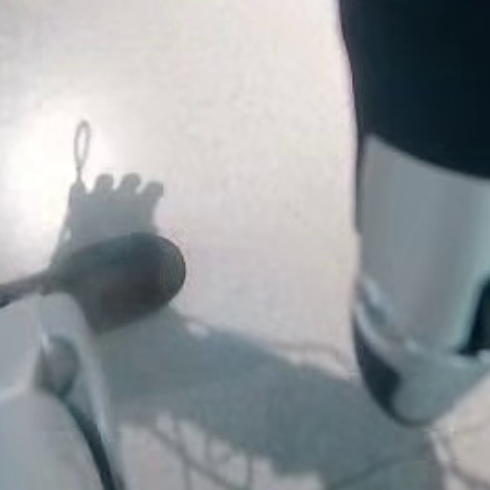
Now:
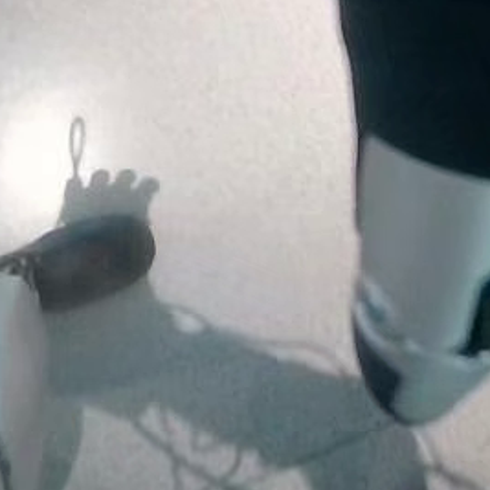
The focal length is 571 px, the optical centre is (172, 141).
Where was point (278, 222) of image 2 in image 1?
[309, 234]
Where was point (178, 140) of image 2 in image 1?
[207, 149]
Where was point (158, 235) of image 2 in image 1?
[187, 248]
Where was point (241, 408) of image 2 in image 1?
[273, 427]
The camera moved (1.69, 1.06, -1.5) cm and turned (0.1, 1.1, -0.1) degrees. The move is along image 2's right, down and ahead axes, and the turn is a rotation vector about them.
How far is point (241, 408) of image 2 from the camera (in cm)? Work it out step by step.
Same point in image 1: (273, 427)
Lens distortion: small
With the camera's turn undone = (273, 427) rotated by (-0.1, -1.1, 0.1) degrees = (261, 427)
Shift in x = 261 - 241 = 20 px
Pixels from centre = 261 - 172 = 89 px
Depth = (focal length * move right - pixels from centre * move ahead) / shift = (571 * 1.69 - 89 * (-1.5)) / 20 = (964.99 - (-133.5)) / 20 = 1098.49 / 20 = 54.9 cm
